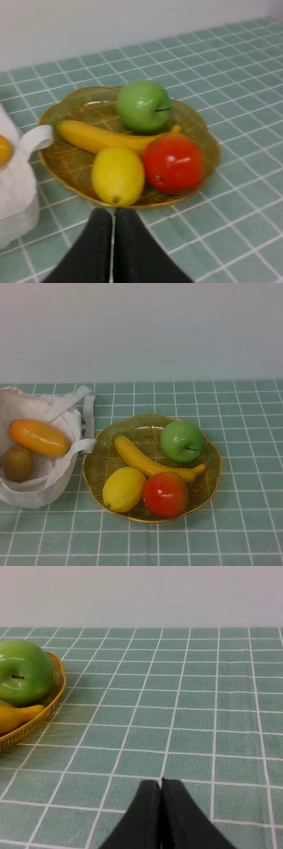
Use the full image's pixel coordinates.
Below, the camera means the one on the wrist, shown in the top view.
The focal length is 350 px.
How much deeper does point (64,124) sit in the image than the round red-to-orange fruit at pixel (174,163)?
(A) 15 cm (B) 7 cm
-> (B)
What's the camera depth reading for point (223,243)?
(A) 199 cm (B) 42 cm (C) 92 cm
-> (B)
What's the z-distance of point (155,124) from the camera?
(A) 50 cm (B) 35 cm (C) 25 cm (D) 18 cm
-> (A)
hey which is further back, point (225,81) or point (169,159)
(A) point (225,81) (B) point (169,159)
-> (A)
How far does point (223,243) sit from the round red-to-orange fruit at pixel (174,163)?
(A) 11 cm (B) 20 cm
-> (A)
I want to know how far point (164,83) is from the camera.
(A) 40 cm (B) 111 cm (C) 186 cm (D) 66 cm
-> (D)
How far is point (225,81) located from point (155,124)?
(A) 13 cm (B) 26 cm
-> (B)
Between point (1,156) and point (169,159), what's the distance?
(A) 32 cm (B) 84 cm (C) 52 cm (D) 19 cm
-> (D)
